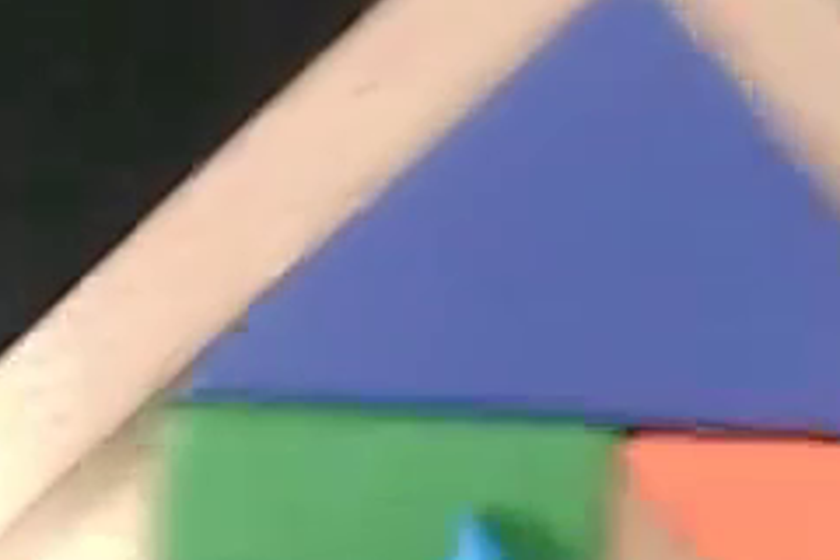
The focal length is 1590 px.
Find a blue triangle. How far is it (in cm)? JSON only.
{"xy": [607, 250], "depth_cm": 12.5}
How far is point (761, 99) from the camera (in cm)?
12.4
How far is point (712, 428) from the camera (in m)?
0.127
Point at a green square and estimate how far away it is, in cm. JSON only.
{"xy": [285, 505], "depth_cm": 12.8}
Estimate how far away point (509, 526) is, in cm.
12.7
